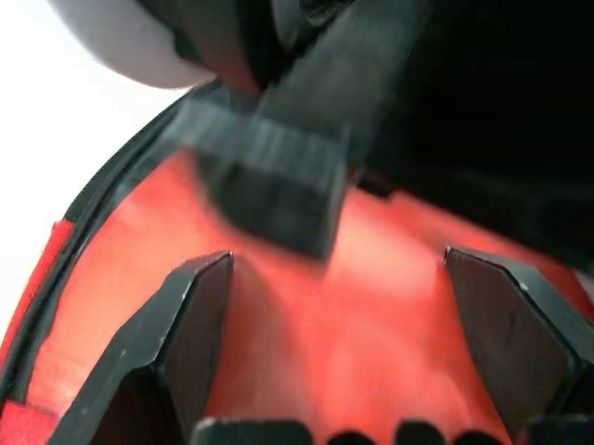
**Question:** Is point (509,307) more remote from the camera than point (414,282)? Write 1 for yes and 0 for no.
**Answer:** 0

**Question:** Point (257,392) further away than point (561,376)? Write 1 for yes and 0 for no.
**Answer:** 1

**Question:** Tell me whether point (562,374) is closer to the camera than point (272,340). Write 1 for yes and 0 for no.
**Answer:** 1

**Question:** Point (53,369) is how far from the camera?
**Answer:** 8.7 centimetres

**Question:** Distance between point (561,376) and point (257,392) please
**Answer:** 6.3 centimetres

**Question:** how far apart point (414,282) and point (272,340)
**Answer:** 4.4 centimetres

